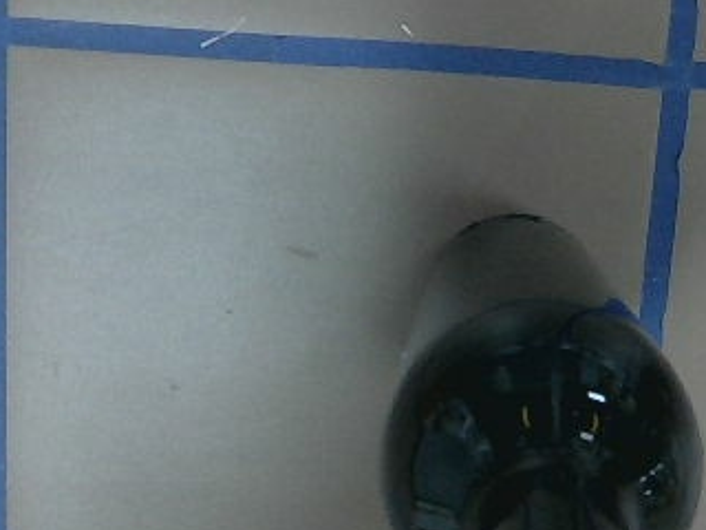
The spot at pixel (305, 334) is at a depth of 385 mm.
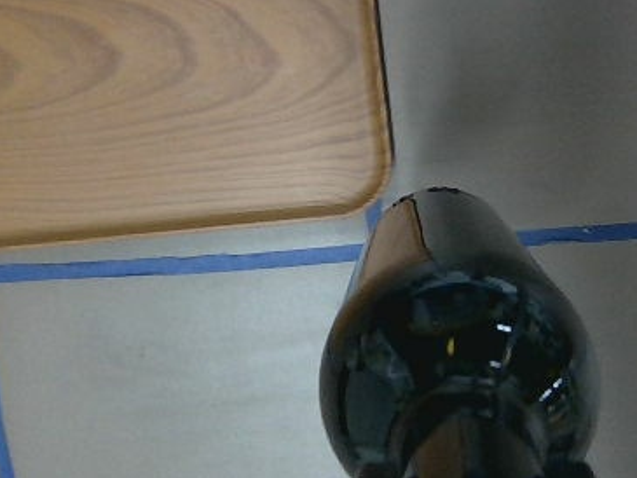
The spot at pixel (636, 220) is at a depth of 457 mm.
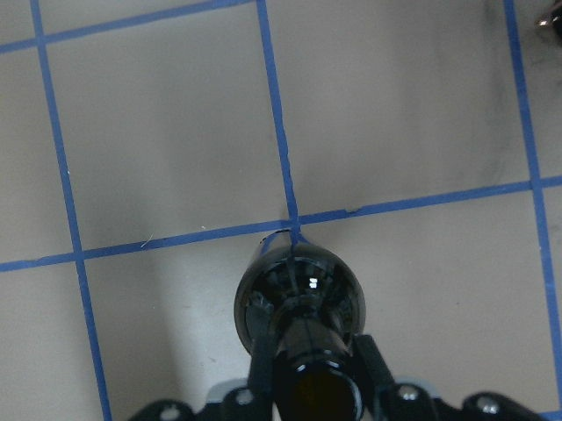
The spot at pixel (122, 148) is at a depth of 437 mm.
